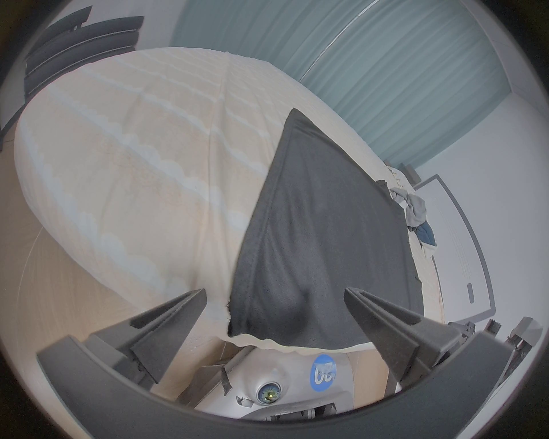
<question>How far is pixel (x=226, y=266) away from pixel (x=403, y=196) in millimetres? Tell me briefly.</question>
<answer>~878 mm</answer>
<question>How far is pixel (x=175, y=113) away from pixel (x=181, y=170) in millimetres? Tell me briefly.</question>
<answer>~96 mm</answer>
<question>How far is pixel (x=221, y=271) away from pixel (x=268, y=245) in millimetres? Tell me briefly.</question>
<answer>~44 mm</answer>
<question>I need to know if pixel (x=226, y=266) is closer than 50 mm to the camera. Return a boolean.</question>
<answer>False</answer>
<question>Range to pixel (x=221, y=271) in millimetres? Tell me briefly.</question>
<answer>Roughly 101 mm.</answer>
<question>Pixel (x=268, y=245) is how far from the camera in millimetres? Tell me briefly.</question>
<answer>About 126 mm from the camera.</answer>
<question>So how far away from us is pixel (x=181, y=170) in this picture in millimetres? Tell me briefly.</question>
<answer>Close to 114 mm.</answer>
<question>nearer the camera? pixel (x=403, y=196) or pixel (x=175, y=113)
Tell me briefly.</question>
<answer>Pixel (x=175, y=113) sits closer.</answer>
